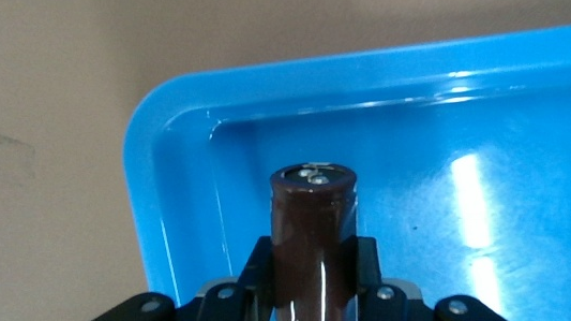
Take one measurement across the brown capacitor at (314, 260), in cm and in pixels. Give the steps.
Actual size: about 2.7 cm
Edges: (273, 260), (355, 260)
Size in the image = 355 - 273 = 82 px
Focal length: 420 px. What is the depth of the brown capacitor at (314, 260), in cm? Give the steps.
Depth = focal length * actual size / size in the image = 420 * 2.7 / 82 = 13.8 cm
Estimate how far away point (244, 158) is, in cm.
18.9
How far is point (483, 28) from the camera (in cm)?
17.3
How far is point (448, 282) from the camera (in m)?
0.191
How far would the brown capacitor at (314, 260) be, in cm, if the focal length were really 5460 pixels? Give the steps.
Depth = focal length * actual size / size in the image = 5460 * 2.7 / 82 = 179.8 cm
